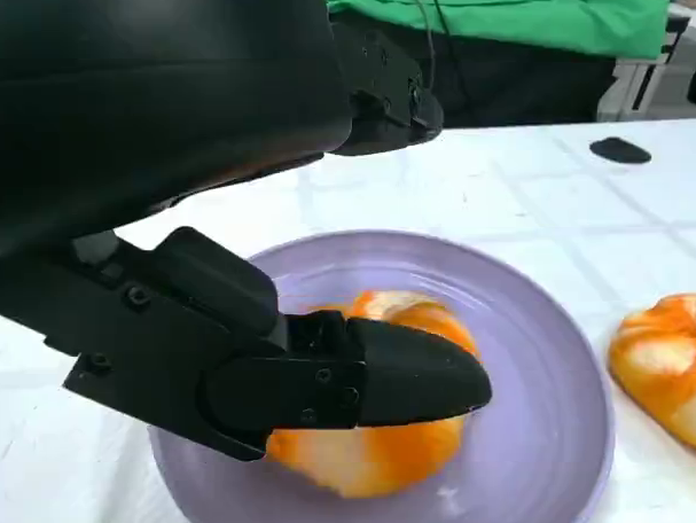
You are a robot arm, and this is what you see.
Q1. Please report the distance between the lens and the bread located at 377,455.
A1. About 163 mm

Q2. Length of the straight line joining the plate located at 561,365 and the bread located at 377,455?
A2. About 109 mm

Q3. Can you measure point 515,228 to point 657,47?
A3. About 512 mm

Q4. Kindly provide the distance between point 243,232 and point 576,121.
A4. About 608 mm

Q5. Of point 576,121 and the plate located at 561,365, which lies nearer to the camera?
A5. The plate located at 561,365

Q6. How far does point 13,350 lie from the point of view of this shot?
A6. About 248 mm

